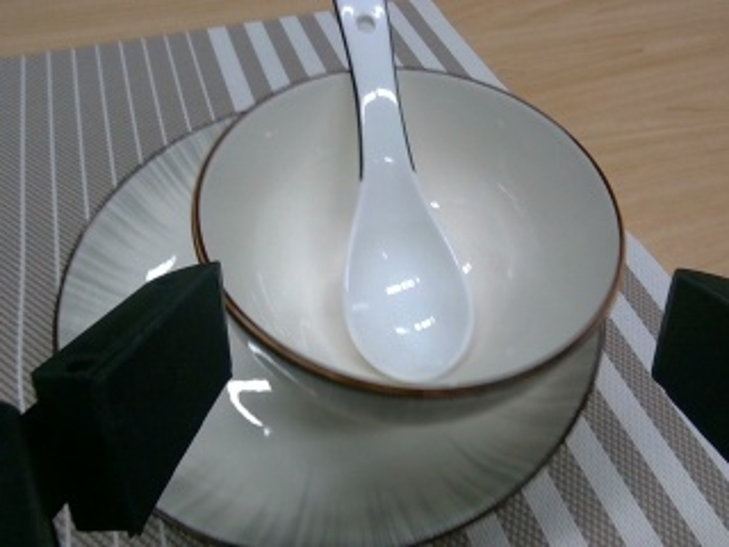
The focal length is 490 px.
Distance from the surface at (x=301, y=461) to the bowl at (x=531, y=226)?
0.10 m
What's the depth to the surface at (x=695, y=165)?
0.25 m
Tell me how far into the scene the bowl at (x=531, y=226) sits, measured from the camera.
0.15 m
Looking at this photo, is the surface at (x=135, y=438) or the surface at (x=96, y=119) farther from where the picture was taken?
The surface at (x=96, y=119)
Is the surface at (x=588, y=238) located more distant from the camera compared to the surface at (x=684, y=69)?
No
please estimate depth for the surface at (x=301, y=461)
0.16 m
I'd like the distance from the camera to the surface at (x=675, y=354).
0.09 m
